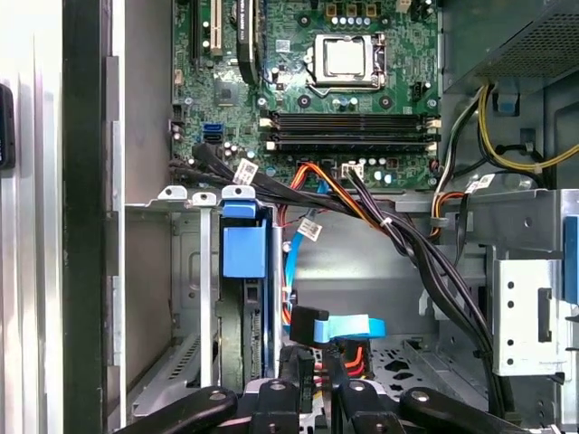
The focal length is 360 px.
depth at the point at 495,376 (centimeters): 20.8
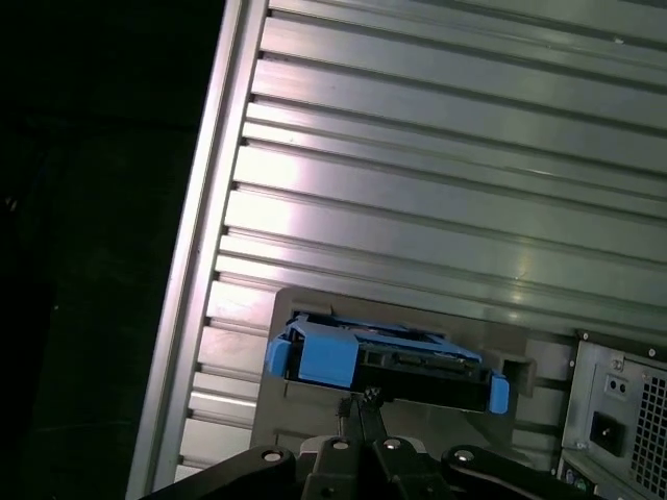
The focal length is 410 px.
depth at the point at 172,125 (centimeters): 114.7
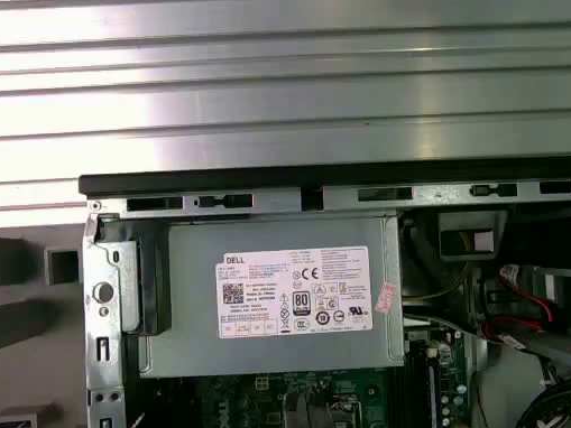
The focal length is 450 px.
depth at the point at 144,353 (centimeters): 21.6
